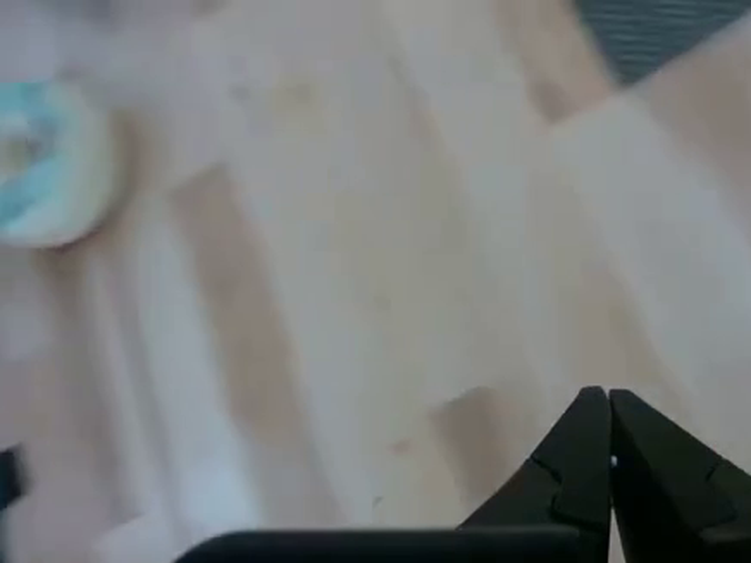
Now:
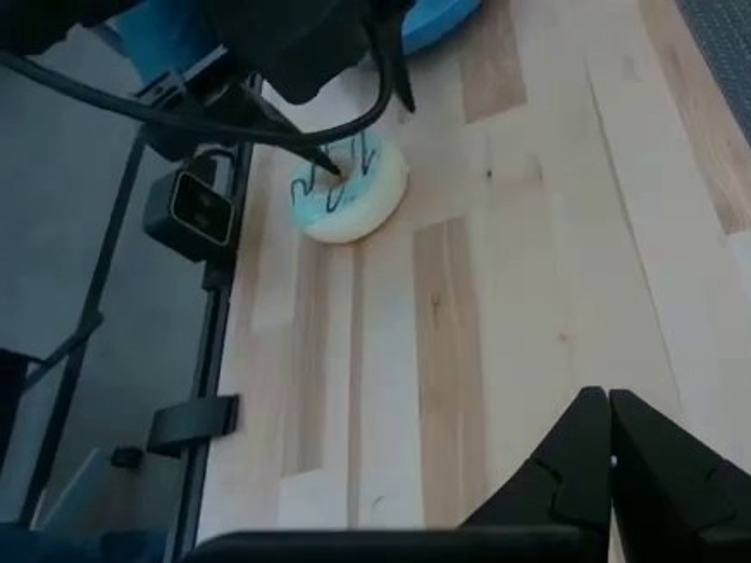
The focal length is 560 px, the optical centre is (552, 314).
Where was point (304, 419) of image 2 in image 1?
[102, 462]
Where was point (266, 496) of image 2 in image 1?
[86, 562]
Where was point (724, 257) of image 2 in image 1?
[550, 157]
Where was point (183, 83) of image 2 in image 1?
moved
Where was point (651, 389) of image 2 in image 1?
[491, 349]
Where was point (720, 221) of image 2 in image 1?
[539, 107]
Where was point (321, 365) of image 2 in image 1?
[103, 392]
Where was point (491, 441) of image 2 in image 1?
[323, 447]
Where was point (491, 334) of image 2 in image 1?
[293, 314]
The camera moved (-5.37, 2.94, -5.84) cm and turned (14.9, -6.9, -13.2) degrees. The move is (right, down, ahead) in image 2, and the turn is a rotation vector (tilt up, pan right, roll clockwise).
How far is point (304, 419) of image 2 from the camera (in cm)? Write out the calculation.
Same point in image 1: (102, 462)
Lens distortion: small
Without the rotation = (102, 462) rotated by (-14.9, 6.9, 13.2) degrees = (137, 506)
Shift in x = 137 − 304 = -167 px
Pixels from centre = 137 − 552 = -415 px
Depth = (focal length × move right − pixels from centre × move ahead) ÷ shift = (560 × (-5.37) − (-415) × (-5.84)) ÷ (-167) = (-3007.2 − 2423.6) ÷ (-167) = -5430.8 ÷ (-167) = 32.5 cm
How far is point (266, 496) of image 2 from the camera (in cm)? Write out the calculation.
Same point in image 1: (86, 562)
Lens distortion: small
Without the rotation = (86, 562) rotated by (-14.9, 6.9, 13.2) degrees = (80, 607)
Shift in x = 80 − 266 = -186 px
Pixels from centre = 80 − 552 = -472 px
Depth = (focal length × move right − pixels from centre × move ahead) ÷ shift = (560 × (-5.37) − (-472) × (-5.84)) ÷ (-186) = (-3007.2 − 2756.48) ÷ (-186) = -5763.68 ÷ (-186) = 31.0 cm
